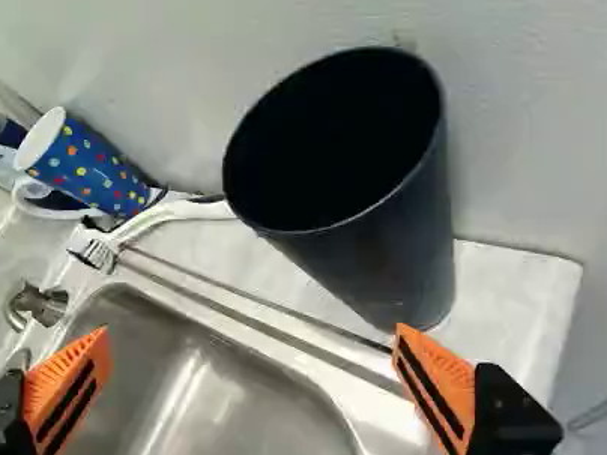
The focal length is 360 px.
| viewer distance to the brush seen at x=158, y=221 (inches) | 16.1 |
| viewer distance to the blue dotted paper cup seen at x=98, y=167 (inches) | 15.5 |
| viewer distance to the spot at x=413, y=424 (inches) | 8.9 |
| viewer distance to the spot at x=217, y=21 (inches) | 7.3 |
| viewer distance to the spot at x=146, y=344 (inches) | 19.0 |
